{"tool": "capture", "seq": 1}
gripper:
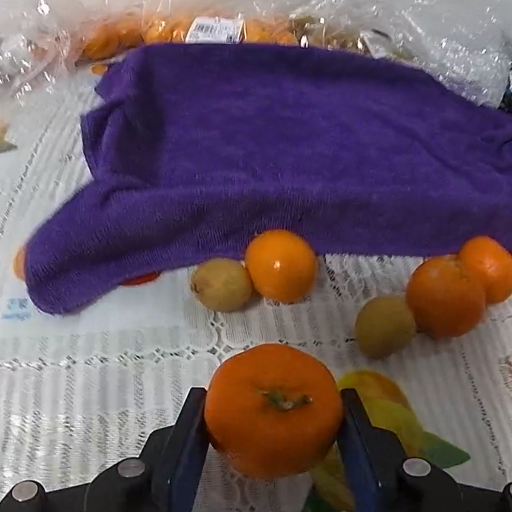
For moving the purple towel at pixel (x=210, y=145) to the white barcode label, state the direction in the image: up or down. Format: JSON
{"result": "up"}

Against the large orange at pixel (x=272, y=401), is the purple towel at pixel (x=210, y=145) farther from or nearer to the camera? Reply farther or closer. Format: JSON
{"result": "farther"}

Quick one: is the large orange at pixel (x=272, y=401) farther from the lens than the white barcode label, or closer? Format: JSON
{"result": "closer"}

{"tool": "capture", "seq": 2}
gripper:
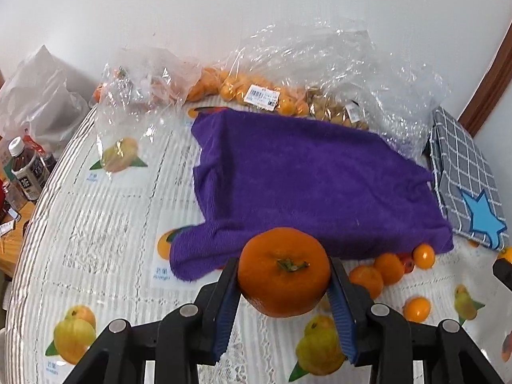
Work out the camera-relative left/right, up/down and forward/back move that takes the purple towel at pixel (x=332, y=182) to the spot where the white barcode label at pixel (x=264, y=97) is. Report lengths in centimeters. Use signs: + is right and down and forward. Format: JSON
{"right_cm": -10.5, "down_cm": -15.7, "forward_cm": 6.4}

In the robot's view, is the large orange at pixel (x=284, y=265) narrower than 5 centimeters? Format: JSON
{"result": true}

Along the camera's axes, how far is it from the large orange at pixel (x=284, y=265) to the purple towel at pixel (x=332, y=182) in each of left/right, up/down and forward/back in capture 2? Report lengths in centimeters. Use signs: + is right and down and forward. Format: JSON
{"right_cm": 7.0, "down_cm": -5.2, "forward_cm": 24.9}

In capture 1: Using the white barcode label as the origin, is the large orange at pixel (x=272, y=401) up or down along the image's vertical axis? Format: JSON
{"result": "down"}

